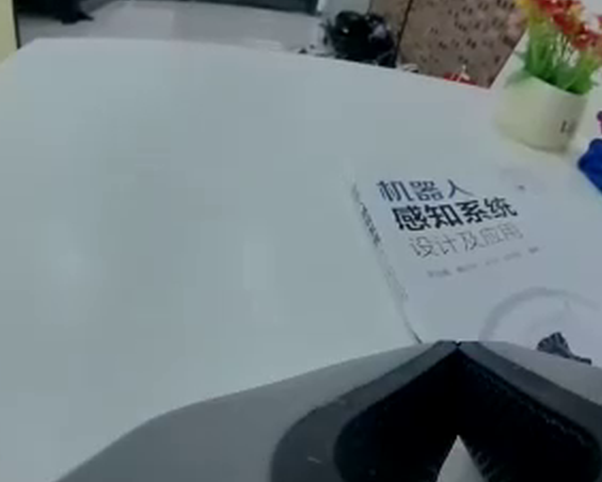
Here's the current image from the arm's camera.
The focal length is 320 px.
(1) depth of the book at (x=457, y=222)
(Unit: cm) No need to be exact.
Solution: 20
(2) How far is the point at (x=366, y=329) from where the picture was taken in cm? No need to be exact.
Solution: 15
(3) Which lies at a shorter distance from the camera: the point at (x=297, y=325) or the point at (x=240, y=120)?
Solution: point at (x=297, y=325)
